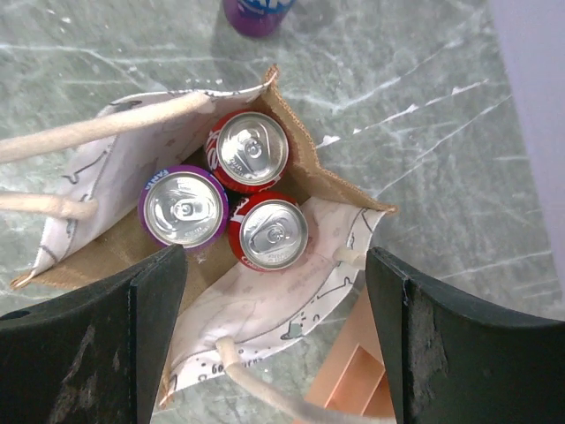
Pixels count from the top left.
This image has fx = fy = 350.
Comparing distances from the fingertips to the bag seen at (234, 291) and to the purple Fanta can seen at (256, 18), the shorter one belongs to the bag.
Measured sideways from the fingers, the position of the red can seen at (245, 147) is 2.9 cm to the left.
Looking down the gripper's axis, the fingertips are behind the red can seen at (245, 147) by 11.4 cm.
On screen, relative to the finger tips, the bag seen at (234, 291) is lower.
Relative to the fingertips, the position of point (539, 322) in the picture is lower.
